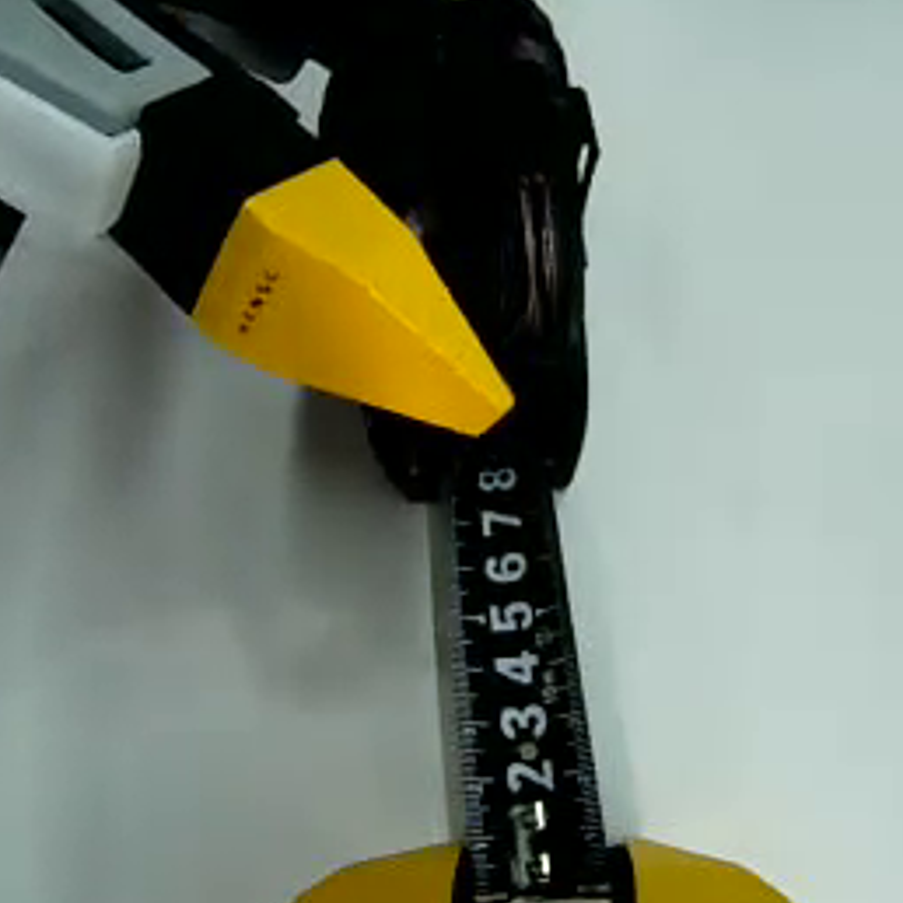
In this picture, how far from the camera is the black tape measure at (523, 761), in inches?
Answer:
4.5 in
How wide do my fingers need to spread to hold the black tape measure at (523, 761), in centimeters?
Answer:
2.2 cm
